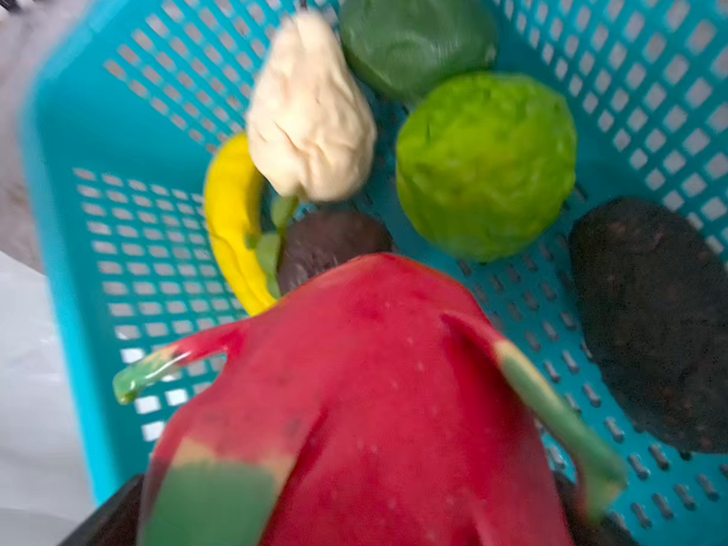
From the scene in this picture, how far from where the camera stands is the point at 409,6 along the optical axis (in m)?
0.174

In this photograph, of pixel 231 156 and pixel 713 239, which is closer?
pixel 713 239

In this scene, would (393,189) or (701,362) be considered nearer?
(701,362)

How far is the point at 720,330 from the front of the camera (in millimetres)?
129

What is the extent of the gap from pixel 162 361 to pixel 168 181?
0.571 ft

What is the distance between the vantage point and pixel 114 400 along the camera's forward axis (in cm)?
15.4

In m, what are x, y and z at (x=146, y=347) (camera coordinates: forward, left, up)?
(0.174, 0.096, -0.030)

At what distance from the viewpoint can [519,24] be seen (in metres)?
0.204

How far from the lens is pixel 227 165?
23.5 centimetres

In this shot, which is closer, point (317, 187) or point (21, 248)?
point (317, 187)

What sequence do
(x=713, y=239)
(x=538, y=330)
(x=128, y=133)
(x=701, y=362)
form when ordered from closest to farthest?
(x=701, y=362), (x=713, y=239), (x=538, y=330), (x=128, y=133)

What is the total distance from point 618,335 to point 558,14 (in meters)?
0.130

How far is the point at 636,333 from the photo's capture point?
140 millimetres

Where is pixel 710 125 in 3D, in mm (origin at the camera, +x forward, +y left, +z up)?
(139, -116, 46)

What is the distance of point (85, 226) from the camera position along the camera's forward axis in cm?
18.2

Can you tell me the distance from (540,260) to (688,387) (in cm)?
8.0

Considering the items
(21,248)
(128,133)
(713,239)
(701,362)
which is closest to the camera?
(701,362)

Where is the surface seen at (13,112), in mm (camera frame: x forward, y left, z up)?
(382, 348, 150)

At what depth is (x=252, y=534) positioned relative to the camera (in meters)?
0.059

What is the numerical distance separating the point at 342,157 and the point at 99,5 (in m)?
0.133

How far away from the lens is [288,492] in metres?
0.063

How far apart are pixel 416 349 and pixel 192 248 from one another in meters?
0.185

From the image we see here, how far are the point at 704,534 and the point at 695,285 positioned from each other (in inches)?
3.88
